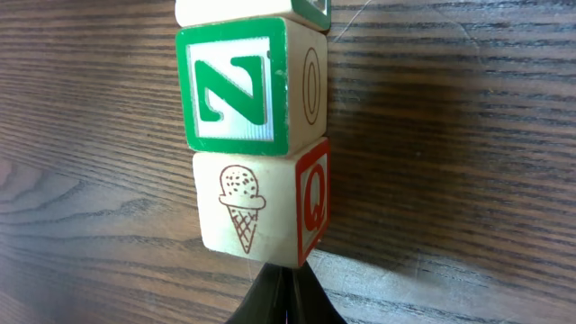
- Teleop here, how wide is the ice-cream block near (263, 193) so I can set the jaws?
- Around 3.9 cm, I'd say.
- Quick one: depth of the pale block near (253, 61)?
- Depth: 6.2 cm.
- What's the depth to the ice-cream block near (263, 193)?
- The depth is 7.1 cm.
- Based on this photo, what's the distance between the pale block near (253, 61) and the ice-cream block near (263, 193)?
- Looks like 3.0 cm.
